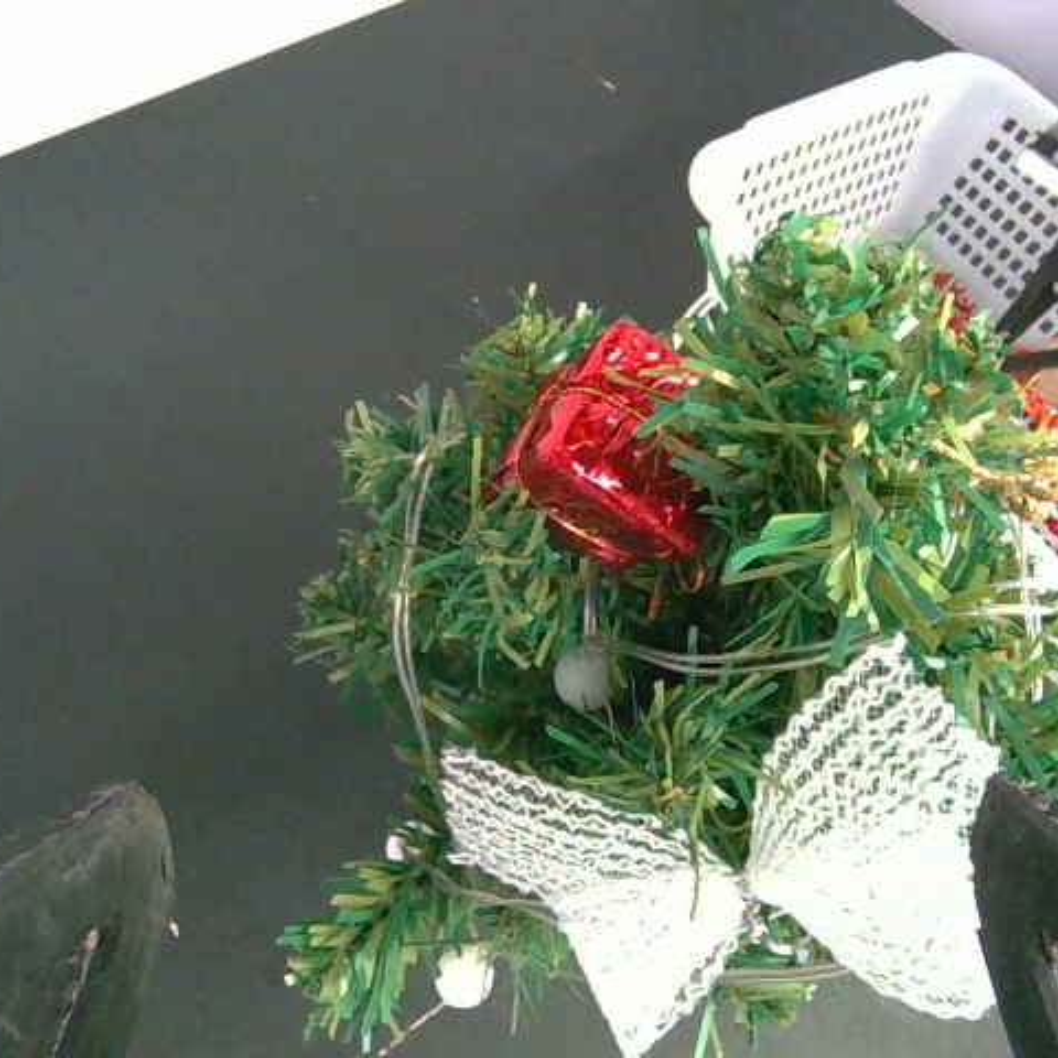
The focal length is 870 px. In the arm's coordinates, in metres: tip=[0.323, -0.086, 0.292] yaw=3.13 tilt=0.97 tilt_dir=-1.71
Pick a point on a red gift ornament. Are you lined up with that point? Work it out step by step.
Red gift ornament: at (602, 483)
Where the gripper would land if lowered vertically: (479, 930)
Offset right in the image ≈ 0.009 m
Offset up in the image ≈ 0.065 m
Image right, in the arm's axes = (cos(yaw), sin(yaw)) = (cos(3.13), sin(3.13)) = (-1.000, 0.012)
Image up, in the arm's axes = (-sin(yaw), cos(yaw)) = (-0.012, -1.000)
Move = offset right × image right + offset up × image up = 0.009 × (-1.000, 0.012) + 0.065 × (-0.012, -1.000) = (-0.010, -0.065) m
New position = tip + move = (0.323, -0.086) + (-0.010, -0.065) = (0.313, -0.151) m
Distance to move = √((-0.010)² + (-0.065)²) = 0.066 m
Lined up (within 0.02 m)? 0.066 ≥ 0.02, so no
